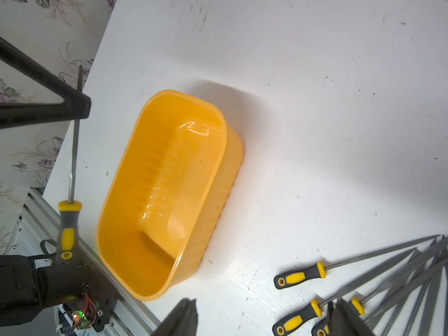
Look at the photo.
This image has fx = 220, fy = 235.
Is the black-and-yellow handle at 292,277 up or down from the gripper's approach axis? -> down
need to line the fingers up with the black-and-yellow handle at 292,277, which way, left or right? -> right
